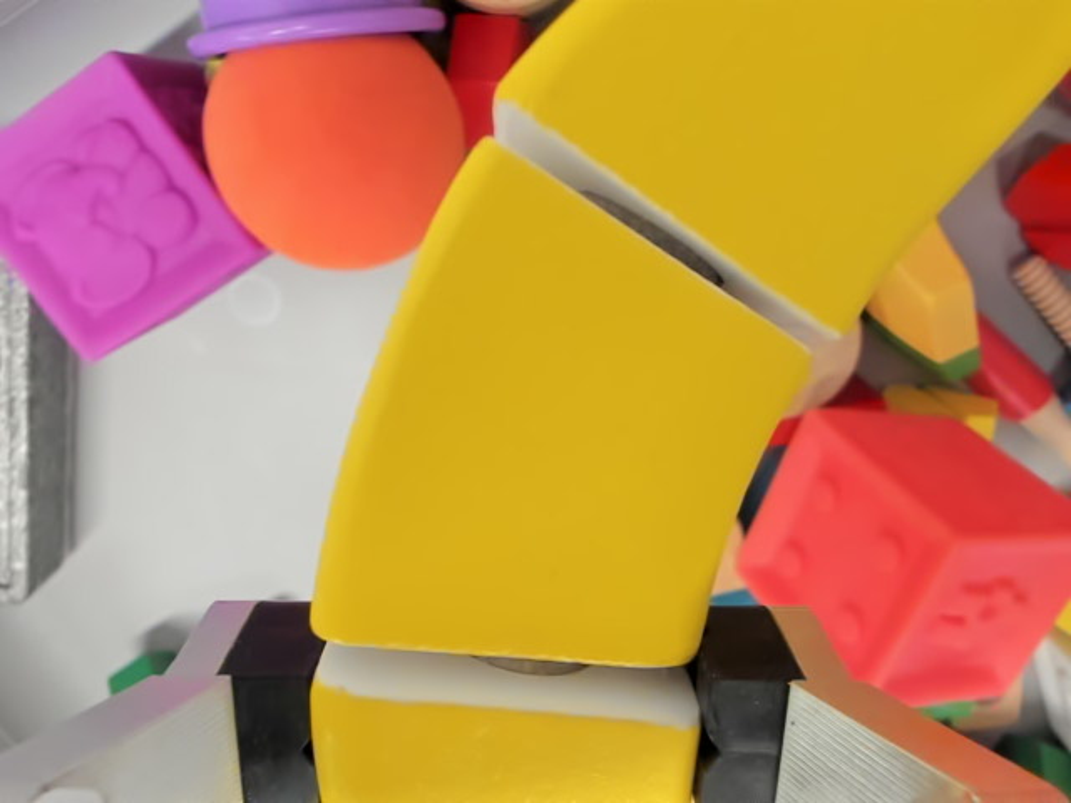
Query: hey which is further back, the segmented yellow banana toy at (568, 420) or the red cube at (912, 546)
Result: The red cube
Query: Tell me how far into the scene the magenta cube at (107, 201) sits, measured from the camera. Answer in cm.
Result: 20.5 centimetres
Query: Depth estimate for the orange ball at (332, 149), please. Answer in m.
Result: 0.180 metres
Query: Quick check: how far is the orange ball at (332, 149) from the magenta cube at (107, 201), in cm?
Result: 6.5 centimetres
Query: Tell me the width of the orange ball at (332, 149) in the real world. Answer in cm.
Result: 5.8 centimetres
